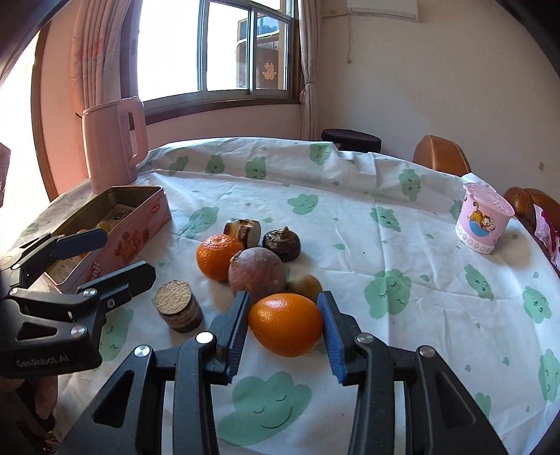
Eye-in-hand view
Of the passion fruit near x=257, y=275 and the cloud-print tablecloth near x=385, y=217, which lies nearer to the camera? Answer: the passion fruit
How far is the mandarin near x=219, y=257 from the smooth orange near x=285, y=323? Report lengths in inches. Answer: 4.1 inches
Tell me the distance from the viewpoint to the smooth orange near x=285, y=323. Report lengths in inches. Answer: 3.7 inches
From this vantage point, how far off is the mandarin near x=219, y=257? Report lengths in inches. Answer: 7.0 inches
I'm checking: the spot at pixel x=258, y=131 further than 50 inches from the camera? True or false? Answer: true
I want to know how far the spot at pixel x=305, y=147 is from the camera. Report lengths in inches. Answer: 15.1 inches
